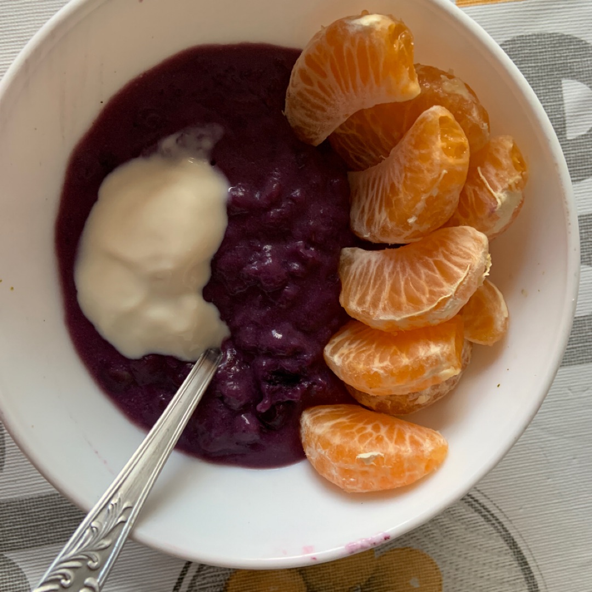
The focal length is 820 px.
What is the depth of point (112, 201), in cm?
22.1
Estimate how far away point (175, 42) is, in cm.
21.4
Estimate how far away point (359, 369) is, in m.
0.210
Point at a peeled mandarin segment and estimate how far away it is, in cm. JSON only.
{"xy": [401, 117], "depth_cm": 21.3}
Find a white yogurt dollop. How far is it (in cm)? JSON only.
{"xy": [154, 256], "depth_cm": 21.7}
